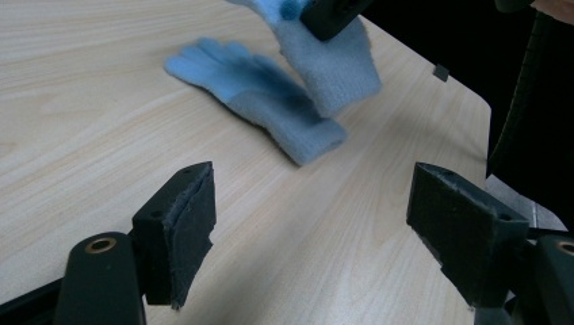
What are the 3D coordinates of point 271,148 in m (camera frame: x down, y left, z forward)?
(-0.010, 0.010, 0.195)

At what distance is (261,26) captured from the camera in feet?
0.978

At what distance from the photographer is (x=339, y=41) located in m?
0.177

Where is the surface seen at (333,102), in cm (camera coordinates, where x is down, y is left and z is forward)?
(-3.6, -2.7, 17.3)

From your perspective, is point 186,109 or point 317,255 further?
point 186,109

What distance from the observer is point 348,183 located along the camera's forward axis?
200mm

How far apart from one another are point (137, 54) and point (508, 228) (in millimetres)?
224

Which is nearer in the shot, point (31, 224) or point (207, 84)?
point (31, 224)

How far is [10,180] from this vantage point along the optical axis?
0.124 m

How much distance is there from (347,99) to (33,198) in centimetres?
16.2

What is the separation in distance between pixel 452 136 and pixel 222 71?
24.2 centimetres

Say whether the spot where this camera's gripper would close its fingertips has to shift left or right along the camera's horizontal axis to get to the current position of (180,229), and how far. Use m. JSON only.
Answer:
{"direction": "left", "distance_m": 0.035}

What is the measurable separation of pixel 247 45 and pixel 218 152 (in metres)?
0.133

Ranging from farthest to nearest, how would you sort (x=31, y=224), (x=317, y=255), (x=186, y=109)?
1. (x=186, y=109)
2. (x=317, y=255)
3. (x=31, y=224)

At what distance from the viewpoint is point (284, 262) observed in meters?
0.147

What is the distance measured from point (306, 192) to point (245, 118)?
0.067m

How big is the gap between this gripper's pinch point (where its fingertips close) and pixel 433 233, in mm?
45

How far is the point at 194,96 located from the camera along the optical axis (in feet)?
0.649

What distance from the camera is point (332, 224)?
0.569 ft

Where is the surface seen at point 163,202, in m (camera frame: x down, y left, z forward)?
(0.010, 0.030, 0.072)

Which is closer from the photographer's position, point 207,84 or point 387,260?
point 387,260

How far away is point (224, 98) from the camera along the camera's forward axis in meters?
0.195

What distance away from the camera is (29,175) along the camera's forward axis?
128mm

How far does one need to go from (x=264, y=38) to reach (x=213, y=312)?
24.5 cm

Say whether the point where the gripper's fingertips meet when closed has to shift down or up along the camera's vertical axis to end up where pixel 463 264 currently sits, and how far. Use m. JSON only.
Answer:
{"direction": "down", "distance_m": 0.019}

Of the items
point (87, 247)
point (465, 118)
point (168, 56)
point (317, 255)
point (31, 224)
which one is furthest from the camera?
point (465, 118)

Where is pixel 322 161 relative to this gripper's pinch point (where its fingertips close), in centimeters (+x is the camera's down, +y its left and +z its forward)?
(-0.8, -1.5, 9.1)
